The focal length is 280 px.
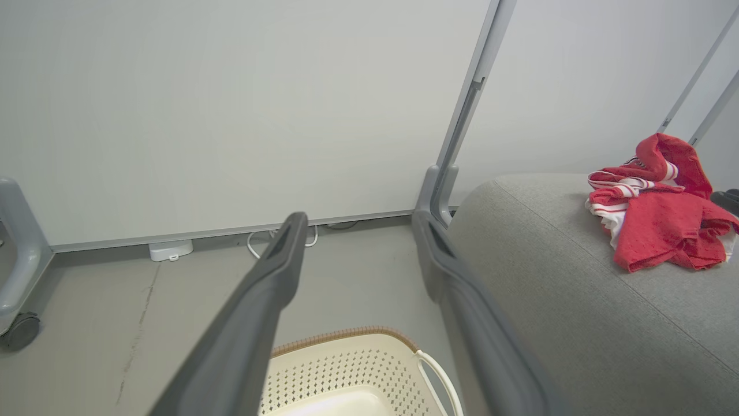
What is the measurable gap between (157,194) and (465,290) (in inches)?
27.60

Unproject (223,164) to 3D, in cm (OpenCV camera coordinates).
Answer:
(-31.8, -7.4, 60.6)

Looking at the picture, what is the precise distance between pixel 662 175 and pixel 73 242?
1.095 m

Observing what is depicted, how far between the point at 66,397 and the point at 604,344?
814mm

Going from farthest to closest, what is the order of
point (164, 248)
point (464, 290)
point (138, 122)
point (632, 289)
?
point (164, 248)
point (138, 122)
point (632, 289)
point (464, 290)

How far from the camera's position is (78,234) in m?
0.562

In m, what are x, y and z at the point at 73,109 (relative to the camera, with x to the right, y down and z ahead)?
(-0.506, -0.152, 0.453)

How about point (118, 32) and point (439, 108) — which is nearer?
point (118, 32)

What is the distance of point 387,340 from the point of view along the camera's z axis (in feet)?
1.489

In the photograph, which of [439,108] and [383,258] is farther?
[383,258]

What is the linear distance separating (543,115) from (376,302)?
0.782 metres

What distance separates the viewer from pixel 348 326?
619 millimetres

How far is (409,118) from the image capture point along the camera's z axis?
72.8 centimetres

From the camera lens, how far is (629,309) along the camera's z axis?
35.3 centimetres

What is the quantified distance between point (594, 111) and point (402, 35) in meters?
0.811

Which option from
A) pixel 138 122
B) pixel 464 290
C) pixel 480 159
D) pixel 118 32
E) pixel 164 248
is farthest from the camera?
pixel 480 159

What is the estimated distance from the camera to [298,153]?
26.01 inches

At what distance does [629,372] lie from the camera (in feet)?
1.106

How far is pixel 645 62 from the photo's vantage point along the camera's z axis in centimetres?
91.1

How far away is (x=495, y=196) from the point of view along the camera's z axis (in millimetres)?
579

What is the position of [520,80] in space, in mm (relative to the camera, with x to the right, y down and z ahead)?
(428, -336, 790)

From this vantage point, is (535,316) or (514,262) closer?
(535,316)

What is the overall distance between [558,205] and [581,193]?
91 millimetres
